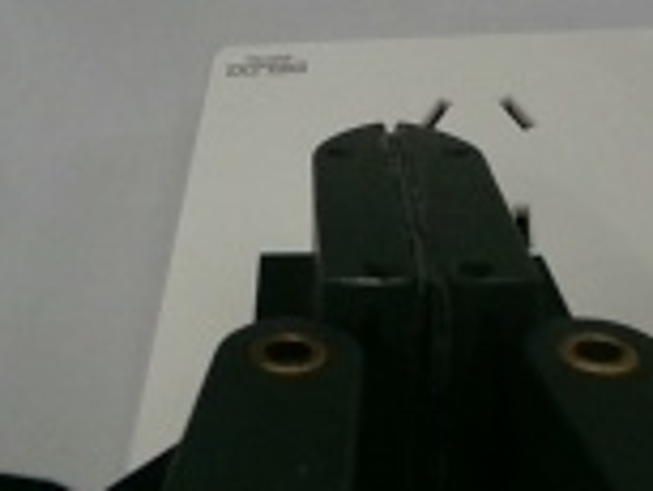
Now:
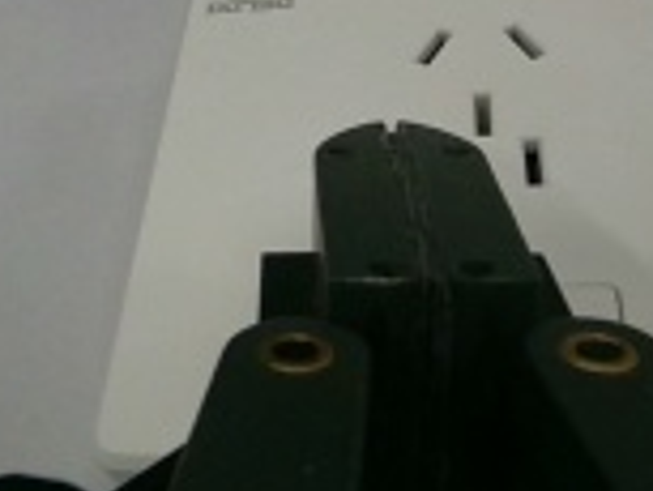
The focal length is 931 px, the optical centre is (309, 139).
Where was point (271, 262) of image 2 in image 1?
on the gripper
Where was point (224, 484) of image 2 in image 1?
on the gripper
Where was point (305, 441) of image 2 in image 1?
on the gripper
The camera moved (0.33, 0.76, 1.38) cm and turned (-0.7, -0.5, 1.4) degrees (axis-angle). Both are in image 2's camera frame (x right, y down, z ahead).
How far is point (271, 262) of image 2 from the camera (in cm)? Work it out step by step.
Same point in image 1: it moves with the camera, so can't triangulate
Estimated depth: about 9.4 cm
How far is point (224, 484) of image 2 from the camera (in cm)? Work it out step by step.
Same point in image 1: it moves with the camera, so can't triangulate
Estimated depth: about 5.8 cm
